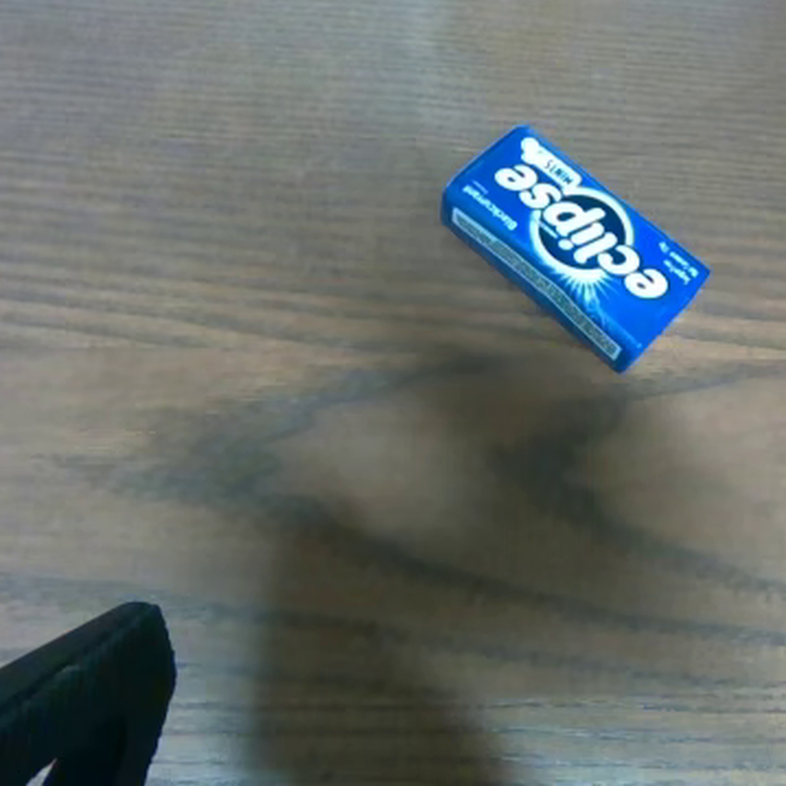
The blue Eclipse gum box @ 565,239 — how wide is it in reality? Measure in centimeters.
3.9 cm
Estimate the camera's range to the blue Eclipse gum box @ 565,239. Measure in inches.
8.2 in
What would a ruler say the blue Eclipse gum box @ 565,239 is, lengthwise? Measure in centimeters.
7.6 cm
